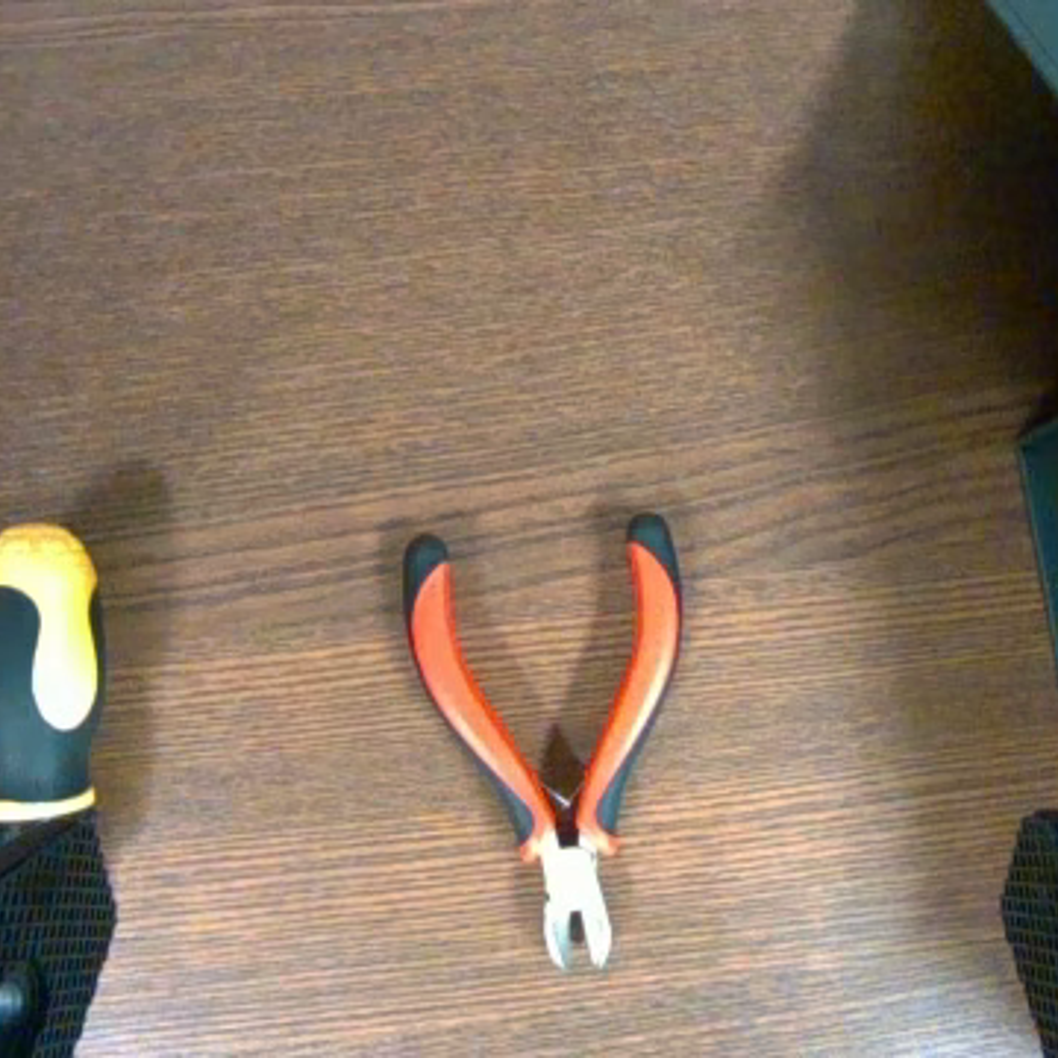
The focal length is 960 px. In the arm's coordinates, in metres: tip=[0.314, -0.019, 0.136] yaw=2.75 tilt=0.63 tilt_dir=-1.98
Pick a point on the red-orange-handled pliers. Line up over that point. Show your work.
Red-orange-handled pliers: at (565, 833)
Where the gripper would land: (554, 766)
Gap right in the picture: about 0.003 m
Gap up in the picture: about -0.016 m
Picture right, in the arm's axes = (cos(yaw), sin(yaw)) = (cos(2.75), sin(2.75)) = (-0.924, 0.382)
Picture up, in the arm's axes = (-sin(yaw), cos(yaw)) = (-0.382, -0.924)
Move = gap right * picture right + gap up * picture up = 0.003 * (-0.924, 0.382) + (-0.016) * (-0.382, -0.924) = (0.003, 0.016) m
New position = tip + move = (0.314, -0.019) + (0.003, 0.016) = (0.317, -0.003) m
Length of the move = sqrt(0.003^2 + 0.016^2) = 0.016 m
Already lined up (within 0.02 m)? 0.016 < 0.02, so yes
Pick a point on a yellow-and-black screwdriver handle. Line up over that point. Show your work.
Yellow-and-black screwdriver handle: at (36, 621)
Where the gripper would land: (554, 766)
Gap right in the picture: about -0.115 m
Gap up in the picture: about 0.033 m
Picture right, in the arm's axes = (cos(yaw), sin(yaw)) = (cos(2.75), sin(2.75)) = (-0.924, 0.382)
Picture up, in the arm's axes = (-sin(yaw), cos(yaw)) = (-0.382, -0.924)
Move = gap right * picture right + gap up * picture up = -0.115 * (-0.924, 0.382) + 0.033 * (-0.382, -0.924) = (0.094, -0.074) m
New position = tip + move = (0.314, -0.019) + (0.094, -0.074) = (0.408, -0.093) m
Length of the move = sqrt(0.094^2 + (-0.074)^2) = 0.120 m
Already lined up (within 0.02 m)? 0.120 >= 0.02, so no
